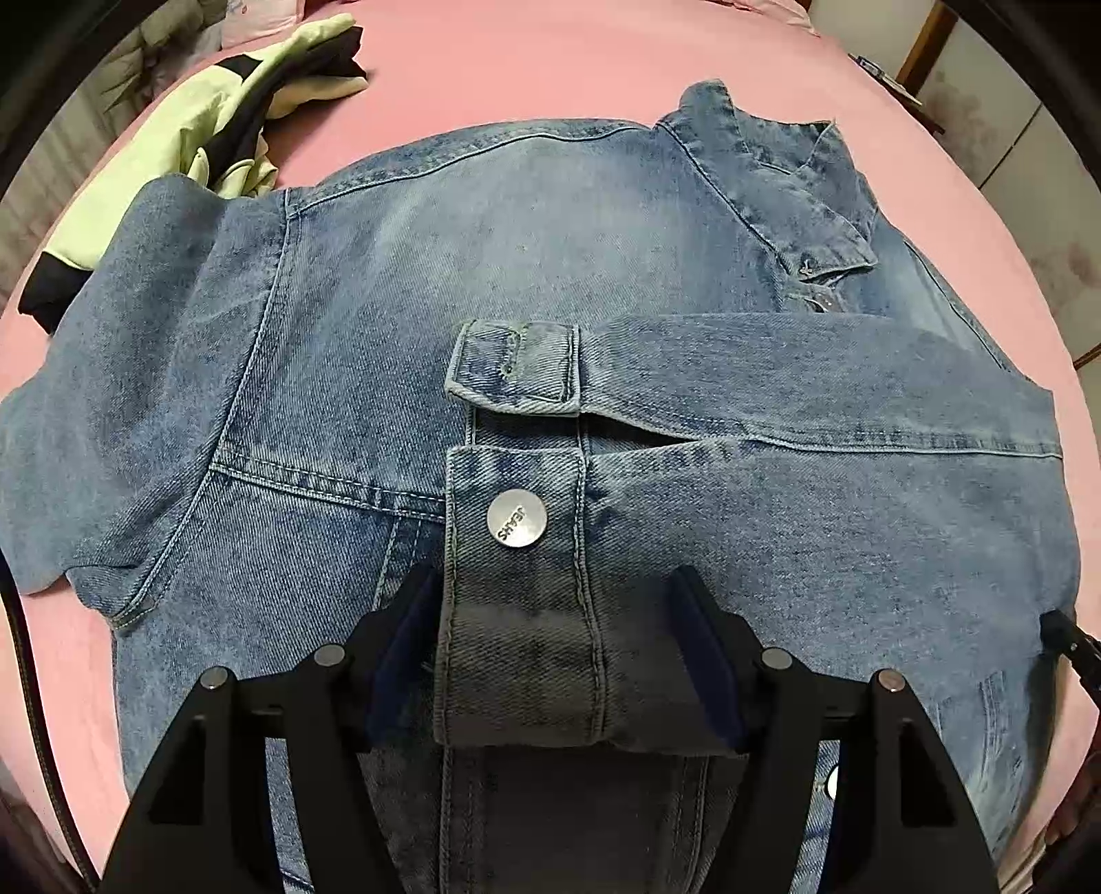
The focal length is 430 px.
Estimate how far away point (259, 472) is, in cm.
9.9
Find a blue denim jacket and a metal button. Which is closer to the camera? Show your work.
Blue denim jacket: pixel (550, 227), depth ≈ 14.6 cm
Metal button: pixel (517, 520), depth ≈ 10.5 cm
Depths: 10.5 < 14.6
Answer: metal button
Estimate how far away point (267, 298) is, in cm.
11.9
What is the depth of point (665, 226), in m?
0.153
